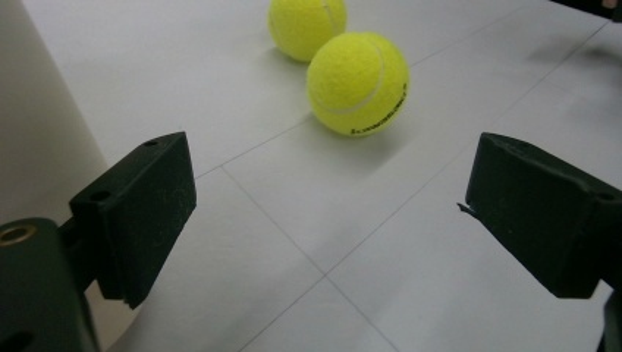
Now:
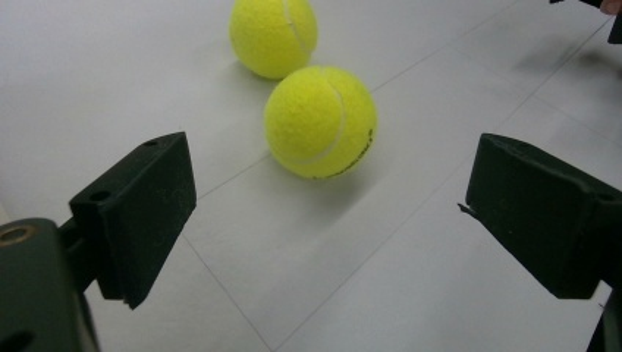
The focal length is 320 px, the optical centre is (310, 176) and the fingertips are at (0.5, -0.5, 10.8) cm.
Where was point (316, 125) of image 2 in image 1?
[359, 74]
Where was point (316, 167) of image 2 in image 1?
[356, 117]
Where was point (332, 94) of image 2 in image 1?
[372, 48]
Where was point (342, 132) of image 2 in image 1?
[382, 81]
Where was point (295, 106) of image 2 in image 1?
[340, 59]
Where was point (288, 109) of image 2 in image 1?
[333, 62]
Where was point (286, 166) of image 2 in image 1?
[326, 122]
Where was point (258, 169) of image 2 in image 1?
[297, 131]
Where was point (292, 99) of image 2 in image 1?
[337, 54]
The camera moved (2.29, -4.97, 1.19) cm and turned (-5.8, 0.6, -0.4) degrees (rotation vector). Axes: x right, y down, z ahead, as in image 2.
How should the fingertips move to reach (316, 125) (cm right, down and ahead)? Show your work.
Match in image 1: (359, 74)
Lens distortion: small
Corrected for the turn = (359, 74) rotated by (5.8, -0.6, 0.4) degrees = (358, 38)
Disparity in y = 38 − 125 = -87 px
Pixels from centre = 38 − 176 = -138 px
Depth = (focal length × move down − pixels from centre × move ahead) / disparity = (320 × (-4.97) − (-138) × 1.19) / (-87) = (-1590.4 − (-164.22)) / (-87) = -1426.18 / (-87) = 16.4 cm
Right of the camera = (x − centre x) × depth / focal length = (316 − 310) × 16.4 / 320 = 0.3 cm
Down from the camera = (y − centre y) × depth / focal length = (125 − 176) × 16.4 / 320 = -2.6 cm
Offset = (right, down, depth) − fingertips = (0.3, -2.6, 16.4) − (0.5, -0.5, 10.8) = (-0.2, -2.1, 5.6) cm
Between the fingers? no
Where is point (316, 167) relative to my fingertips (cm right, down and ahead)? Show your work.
Match in image 1: (356, 117)
Lens distortion: small
Corrected for the turn = (356, 117) rotated by (5.8, -0.6, 0.4) degrees = (354, 83)
Disparity in y = 83 − 167 = -84 px
Pixels from centre = 83 − 176 = -93 px
Depth = (focal length × move down − pixels from centre × move ahead) / disparity = (320 × (-4.97) − (-93) × 1.19) / (-84) = (-1590.4 − (-110.67)) / (-84) = -1479.73 / (-84) = 17.6 cm
Right of the camera = (x − centre x) × depth / focal length = (316 − 310) × 17.6 / 320 = 0.3 cm
Down from the camera = (y − centre y) × depth / focal length = (167 − 176) × 17.6 / 320 = -0.5 cm
Offset = (right, down, depth) − fingertips = (0.3, -0.5, 17.6) − (0.5, -0.5, 10.8) = (-0.2, 0.0, 6.8) cm
Between the fingers? no
